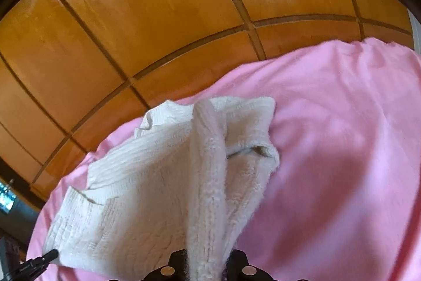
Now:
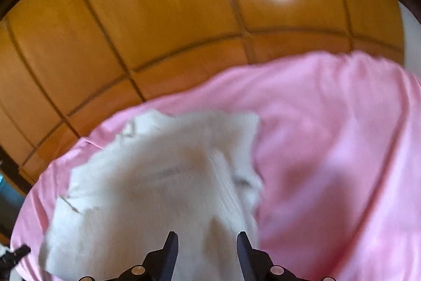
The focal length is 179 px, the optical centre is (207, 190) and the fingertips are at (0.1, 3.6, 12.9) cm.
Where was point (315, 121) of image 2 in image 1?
[341, 118]
